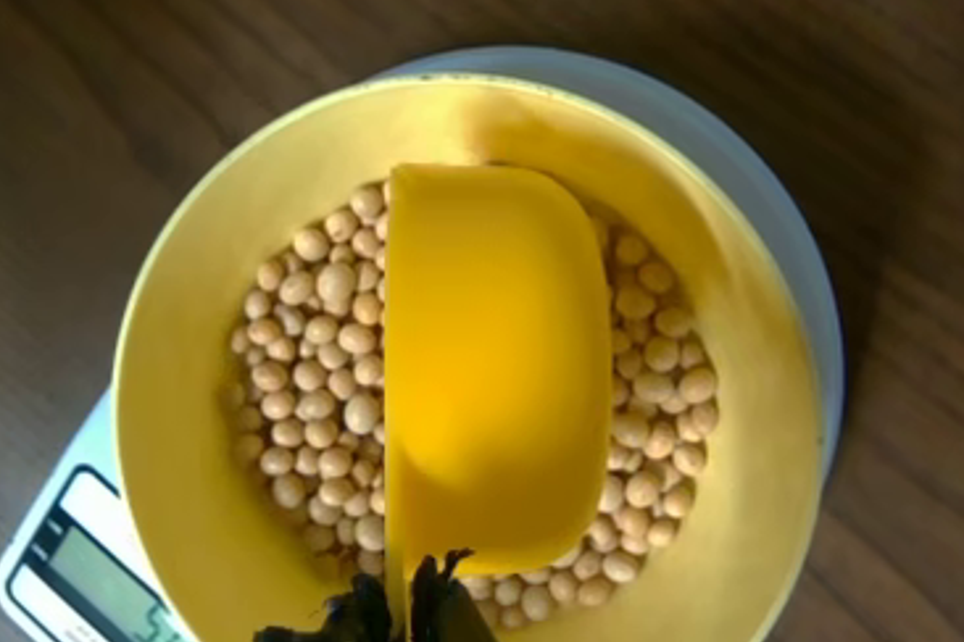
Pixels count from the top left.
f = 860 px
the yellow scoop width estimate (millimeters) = 32
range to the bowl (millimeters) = 169
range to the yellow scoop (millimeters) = 115
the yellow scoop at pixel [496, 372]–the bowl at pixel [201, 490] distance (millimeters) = 78
